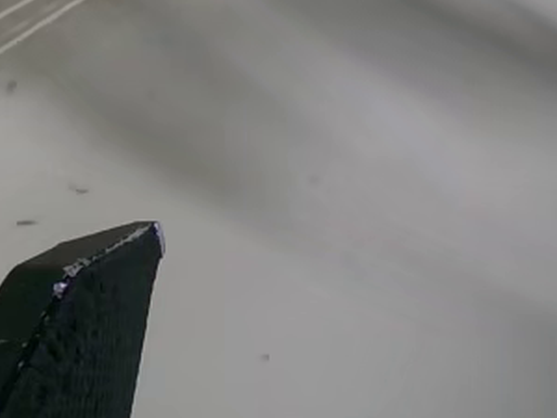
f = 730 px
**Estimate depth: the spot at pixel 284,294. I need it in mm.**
220 millimeters.

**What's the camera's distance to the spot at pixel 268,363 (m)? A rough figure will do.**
0.20 meters.

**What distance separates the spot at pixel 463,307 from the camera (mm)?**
241 millimeters or so.

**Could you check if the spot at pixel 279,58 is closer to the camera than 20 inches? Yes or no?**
yes

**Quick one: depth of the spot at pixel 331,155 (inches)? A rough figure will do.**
Somewhere near 10 inches.

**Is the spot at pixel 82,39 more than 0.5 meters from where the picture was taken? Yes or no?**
no

